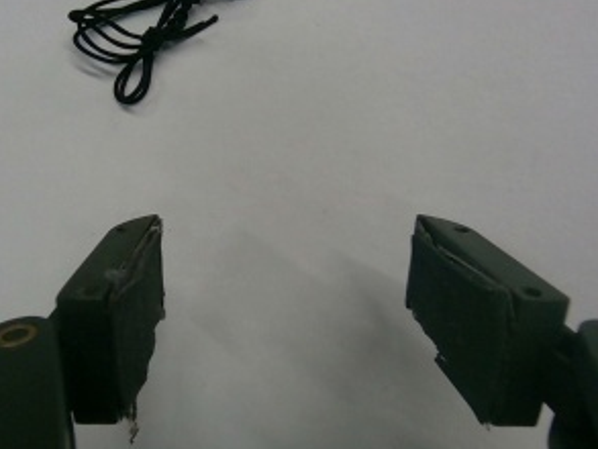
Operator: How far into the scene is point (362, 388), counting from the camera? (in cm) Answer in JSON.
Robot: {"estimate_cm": 11.8}
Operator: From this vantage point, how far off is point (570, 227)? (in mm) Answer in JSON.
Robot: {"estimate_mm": 138}
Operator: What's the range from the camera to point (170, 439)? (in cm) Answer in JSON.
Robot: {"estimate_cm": 11.0}
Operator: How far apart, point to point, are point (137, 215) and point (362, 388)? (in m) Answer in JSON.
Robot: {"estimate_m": 0.080}
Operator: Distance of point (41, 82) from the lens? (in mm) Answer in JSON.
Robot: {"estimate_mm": 143}
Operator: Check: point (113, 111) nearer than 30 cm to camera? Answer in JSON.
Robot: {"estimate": true}
